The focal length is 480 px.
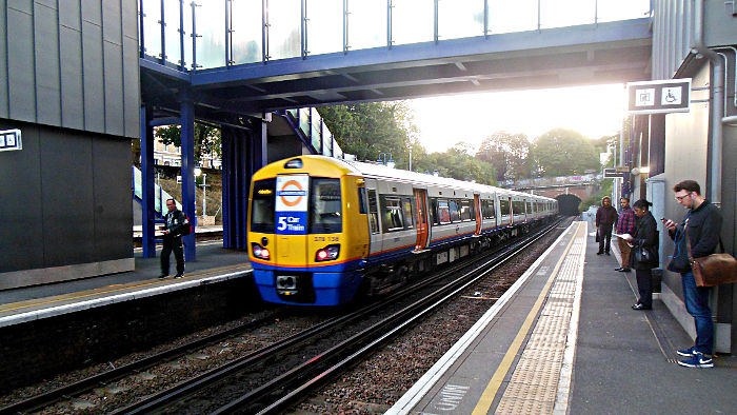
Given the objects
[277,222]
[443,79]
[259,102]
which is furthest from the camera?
[259,102]

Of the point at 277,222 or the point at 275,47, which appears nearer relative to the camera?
the point at 277,222

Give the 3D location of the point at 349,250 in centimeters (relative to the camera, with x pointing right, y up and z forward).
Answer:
(-31, -67, 766)

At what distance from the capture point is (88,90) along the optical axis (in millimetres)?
10172

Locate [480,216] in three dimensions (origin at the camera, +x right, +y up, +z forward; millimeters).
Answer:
(3948, -315, 17047)

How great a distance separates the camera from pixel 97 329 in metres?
6.16

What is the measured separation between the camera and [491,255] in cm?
1778

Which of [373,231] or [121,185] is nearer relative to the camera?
[373,231]

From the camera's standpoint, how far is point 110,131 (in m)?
10.6

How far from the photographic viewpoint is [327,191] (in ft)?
25.8

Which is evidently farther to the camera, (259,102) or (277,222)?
(259,102)

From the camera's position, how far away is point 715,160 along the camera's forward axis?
5.00 meters

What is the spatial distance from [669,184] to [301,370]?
20.2ft

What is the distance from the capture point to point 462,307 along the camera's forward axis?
29.4ft

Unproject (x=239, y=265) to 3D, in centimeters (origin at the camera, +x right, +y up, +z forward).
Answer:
(-320, -145, 1200)

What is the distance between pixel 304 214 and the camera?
782 centimetres

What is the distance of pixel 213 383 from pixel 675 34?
7.38 metres

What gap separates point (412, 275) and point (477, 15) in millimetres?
6301

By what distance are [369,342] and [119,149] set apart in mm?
7827

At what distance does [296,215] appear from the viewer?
7.87m

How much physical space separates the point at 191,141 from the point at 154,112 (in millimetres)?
3459

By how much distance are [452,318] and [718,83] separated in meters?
4.91

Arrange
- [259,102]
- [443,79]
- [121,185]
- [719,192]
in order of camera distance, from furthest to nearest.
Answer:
[259,102]
[443,79]
[121,185]
[719,192]
